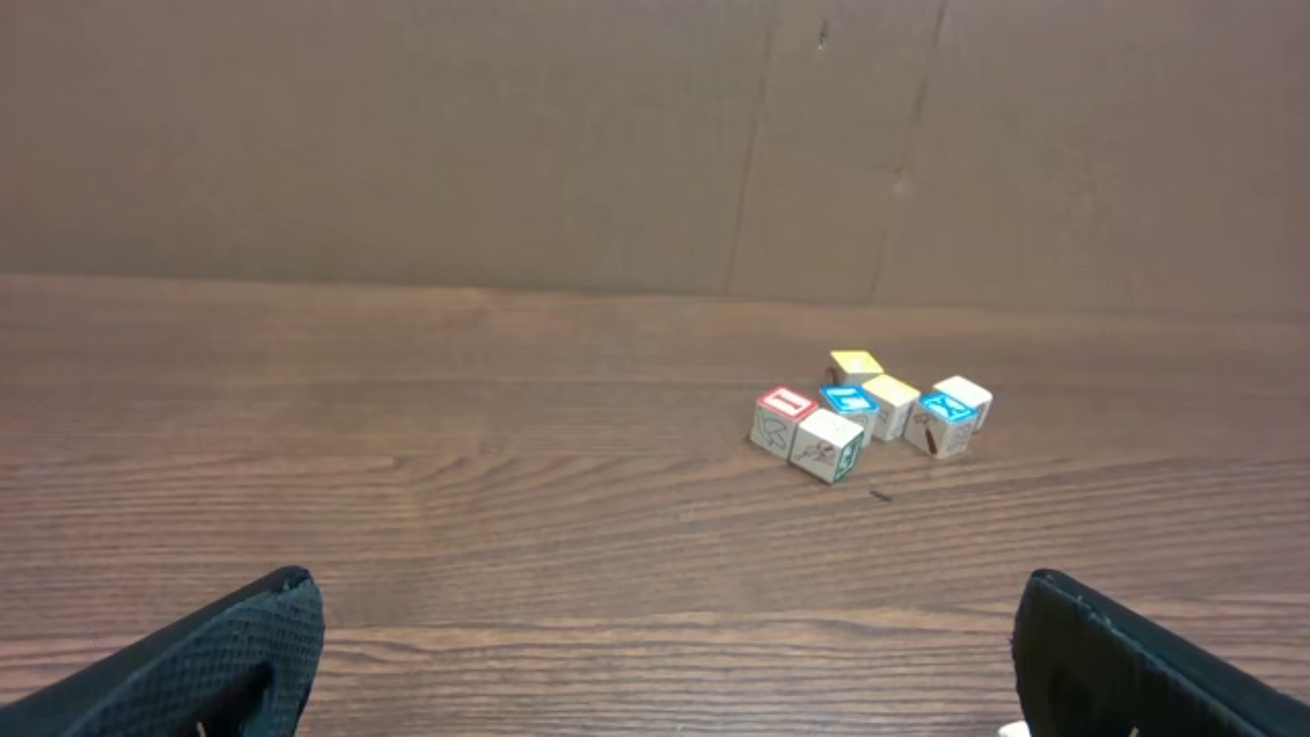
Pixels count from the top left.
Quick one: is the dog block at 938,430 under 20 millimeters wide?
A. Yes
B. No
B
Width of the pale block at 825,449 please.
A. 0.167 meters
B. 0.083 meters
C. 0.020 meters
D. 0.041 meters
D
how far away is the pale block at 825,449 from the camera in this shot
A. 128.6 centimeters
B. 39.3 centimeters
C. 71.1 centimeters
B
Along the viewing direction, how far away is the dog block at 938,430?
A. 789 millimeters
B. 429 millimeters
B
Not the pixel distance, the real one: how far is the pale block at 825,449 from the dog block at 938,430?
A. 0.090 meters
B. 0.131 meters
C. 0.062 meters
A
